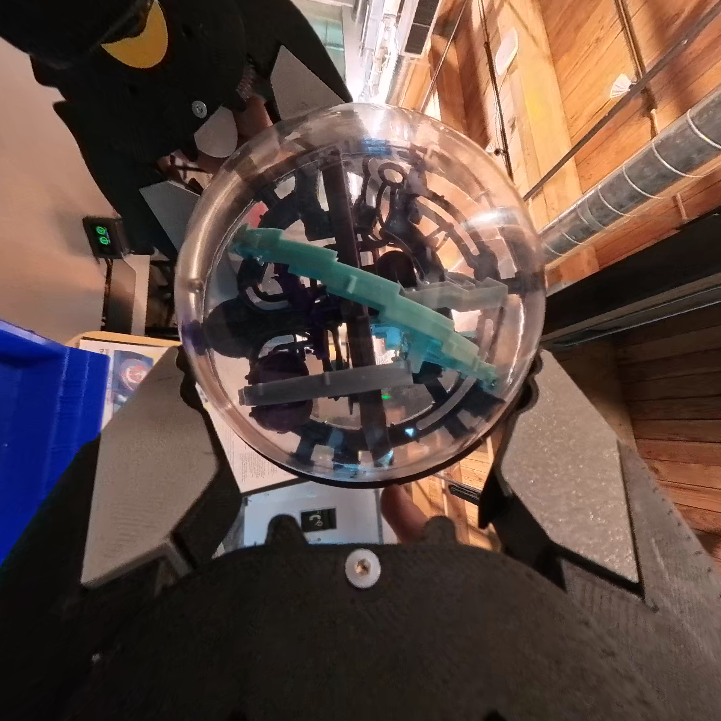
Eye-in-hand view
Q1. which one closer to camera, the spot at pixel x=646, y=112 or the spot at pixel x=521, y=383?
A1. the spot at pixel x=521, y=383

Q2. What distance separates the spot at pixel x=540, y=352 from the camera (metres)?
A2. 0.11 m

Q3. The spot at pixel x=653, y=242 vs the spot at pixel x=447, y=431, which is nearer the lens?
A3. the spot at pixel x=447, y=431

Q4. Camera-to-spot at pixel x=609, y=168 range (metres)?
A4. 2.24 m

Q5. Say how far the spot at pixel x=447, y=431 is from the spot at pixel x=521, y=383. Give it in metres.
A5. 0.03 m

